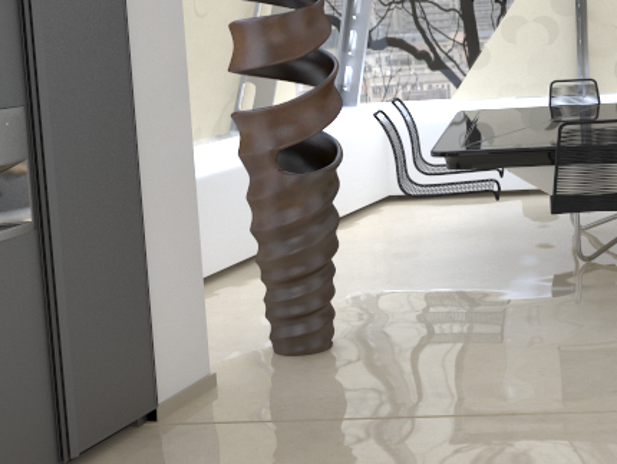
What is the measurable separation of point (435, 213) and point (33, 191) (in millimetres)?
5322

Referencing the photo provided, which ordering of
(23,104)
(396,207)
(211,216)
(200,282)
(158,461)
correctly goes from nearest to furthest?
(23,104) < (158,461) < (200,282) < (211,216) < (396,207)

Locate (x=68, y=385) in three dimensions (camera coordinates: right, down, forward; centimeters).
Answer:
(-79, 51, 439)

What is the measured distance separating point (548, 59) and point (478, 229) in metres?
2.12

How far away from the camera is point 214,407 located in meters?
5.05

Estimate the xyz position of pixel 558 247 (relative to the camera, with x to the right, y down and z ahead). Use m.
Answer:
(1.51, 0.10, 7.62)

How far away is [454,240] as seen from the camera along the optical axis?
319 inches

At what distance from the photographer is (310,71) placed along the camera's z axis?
577 cm

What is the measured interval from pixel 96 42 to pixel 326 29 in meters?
1.29

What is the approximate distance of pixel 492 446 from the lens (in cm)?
434

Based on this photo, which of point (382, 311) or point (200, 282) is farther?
point (382, 311)

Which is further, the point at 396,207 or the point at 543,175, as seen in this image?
the point at 396,207

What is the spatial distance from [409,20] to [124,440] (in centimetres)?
596

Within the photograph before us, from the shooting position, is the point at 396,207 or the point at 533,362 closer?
the point at 533,362

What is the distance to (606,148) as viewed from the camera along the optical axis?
19.7ft

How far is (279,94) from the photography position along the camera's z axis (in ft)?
29.9

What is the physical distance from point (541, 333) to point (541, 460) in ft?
5.21

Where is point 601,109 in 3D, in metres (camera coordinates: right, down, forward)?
(1.91, -0.79, 8.15)

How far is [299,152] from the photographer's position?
19.2 feet

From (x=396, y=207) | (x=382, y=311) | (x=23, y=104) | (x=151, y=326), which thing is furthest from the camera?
(x=396, y=207)

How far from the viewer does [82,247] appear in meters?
4.46

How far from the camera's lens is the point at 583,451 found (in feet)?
13.8

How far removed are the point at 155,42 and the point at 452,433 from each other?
1836mm
